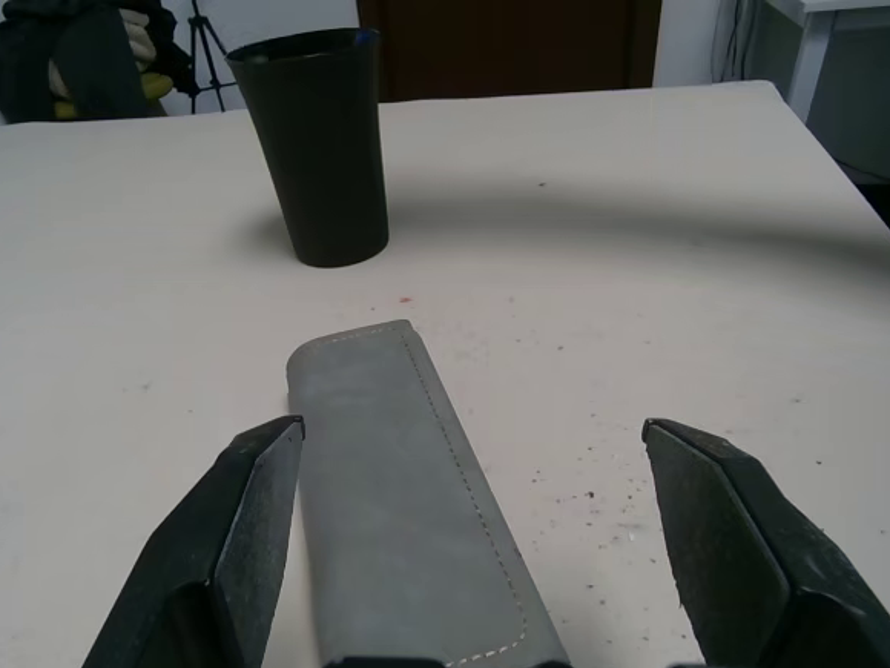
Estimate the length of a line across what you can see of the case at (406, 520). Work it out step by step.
Actual size ≈ 5.7 cm
Opposite edges: (309, 565), (487, 483)
Apparent size = √((487 - 309)² + (565 - 483)²) = 196 px
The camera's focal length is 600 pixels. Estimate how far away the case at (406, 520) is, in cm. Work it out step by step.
Depth = focal length × actual size / apparent size = 600 × 5.7 / 196 = 17.4 cm
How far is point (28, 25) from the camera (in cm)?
133.9
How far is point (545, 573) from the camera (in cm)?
18.1
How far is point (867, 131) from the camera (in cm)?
167.4
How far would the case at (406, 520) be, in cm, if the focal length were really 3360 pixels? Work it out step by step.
Depth = focal length × actual size / apparent size = 3360 × 5.7 / 196 = 97.7 cm
